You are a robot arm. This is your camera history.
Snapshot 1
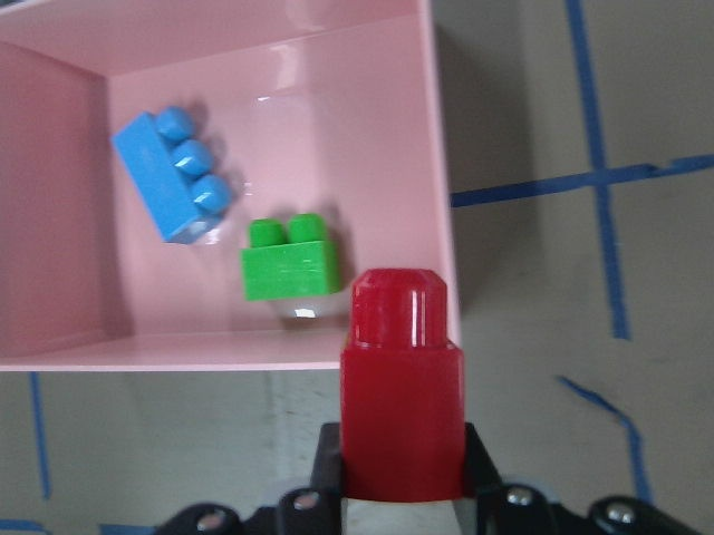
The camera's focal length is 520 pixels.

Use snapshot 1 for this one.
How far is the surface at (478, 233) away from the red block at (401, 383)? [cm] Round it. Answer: My estimate is 24 cm.
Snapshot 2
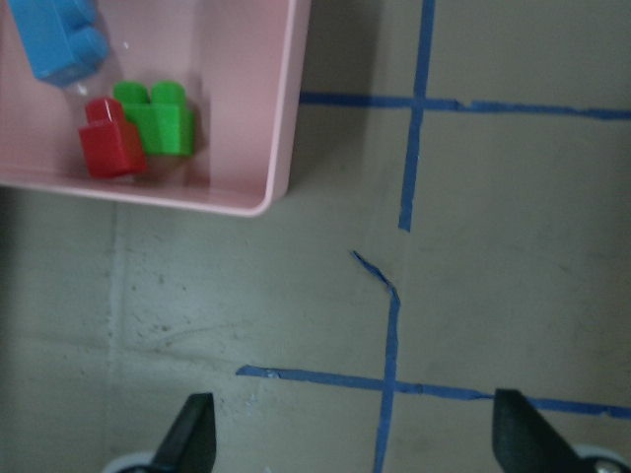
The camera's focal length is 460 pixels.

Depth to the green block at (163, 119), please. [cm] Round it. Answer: 36 cm or so.
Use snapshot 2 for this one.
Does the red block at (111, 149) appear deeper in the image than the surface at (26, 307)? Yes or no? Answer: No
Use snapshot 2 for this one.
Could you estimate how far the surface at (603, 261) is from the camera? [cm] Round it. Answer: 36 cm or so.
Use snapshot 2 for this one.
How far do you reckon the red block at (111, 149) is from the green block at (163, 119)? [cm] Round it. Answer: About 5 cm, straight-line.
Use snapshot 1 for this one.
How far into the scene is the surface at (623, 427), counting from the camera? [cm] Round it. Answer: Somewhere near 33 cm.
